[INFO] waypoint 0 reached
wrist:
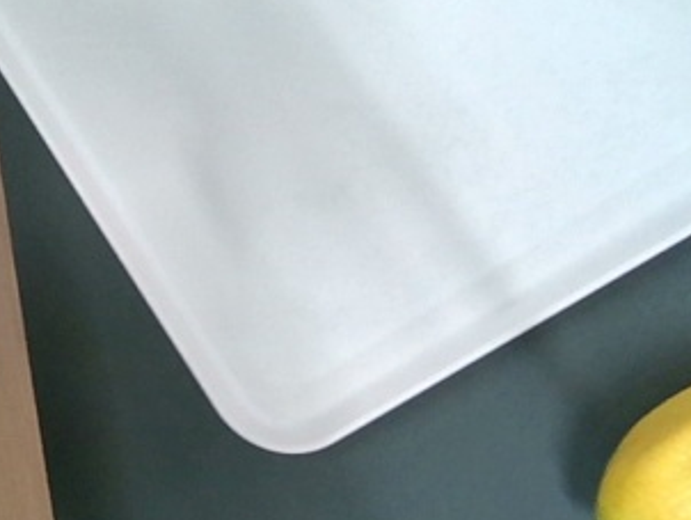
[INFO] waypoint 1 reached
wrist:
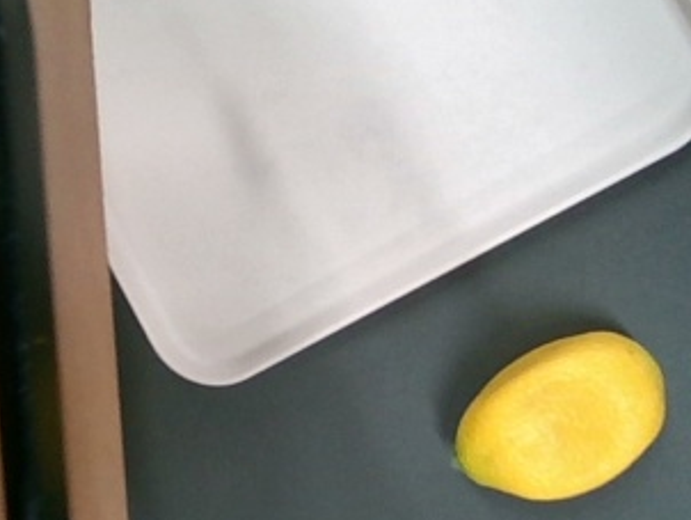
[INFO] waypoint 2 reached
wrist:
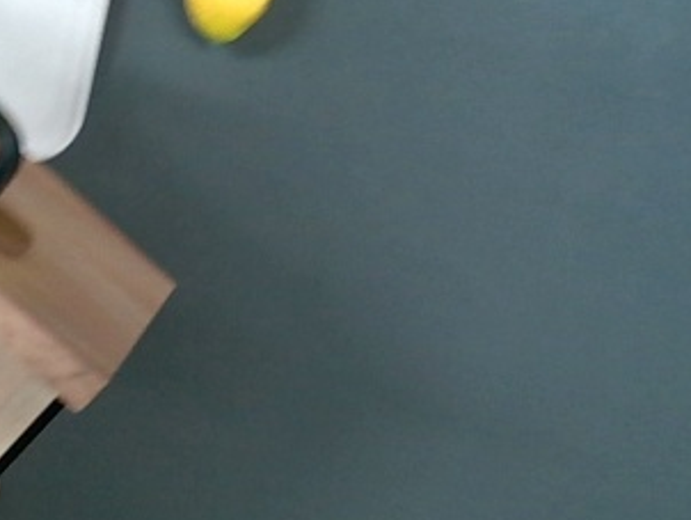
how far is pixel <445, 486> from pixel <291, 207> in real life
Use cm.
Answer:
23cm
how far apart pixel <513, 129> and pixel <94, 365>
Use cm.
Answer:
38cm
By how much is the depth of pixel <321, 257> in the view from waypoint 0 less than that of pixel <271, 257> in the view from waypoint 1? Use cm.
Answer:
6cm
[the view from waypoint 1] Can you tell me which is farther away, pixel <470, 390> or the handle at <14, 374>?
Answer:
pixel <470, 390>
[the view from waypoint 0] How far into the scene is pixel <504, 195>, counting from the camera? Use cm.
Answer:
33cm
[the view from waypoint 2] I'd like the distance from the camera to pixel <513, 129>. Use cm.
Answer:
57cm
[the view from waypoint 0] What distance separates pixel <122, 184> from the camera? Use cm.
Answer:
36cm
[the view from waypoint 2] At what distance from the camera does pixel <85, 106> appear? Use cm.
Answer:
55cm
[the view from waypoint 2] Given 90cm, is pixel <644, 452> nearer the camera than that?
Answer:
yes
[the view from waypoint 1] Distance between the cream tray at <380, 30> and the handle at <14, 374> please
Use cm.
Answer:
27cm
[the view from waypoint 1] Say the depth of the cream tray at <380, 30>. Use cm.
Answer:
38cm
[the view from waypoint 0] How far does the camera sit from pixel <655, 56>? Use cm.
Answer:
31cm
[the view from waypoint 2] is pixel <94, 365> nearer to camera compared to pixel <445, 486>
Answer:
yes
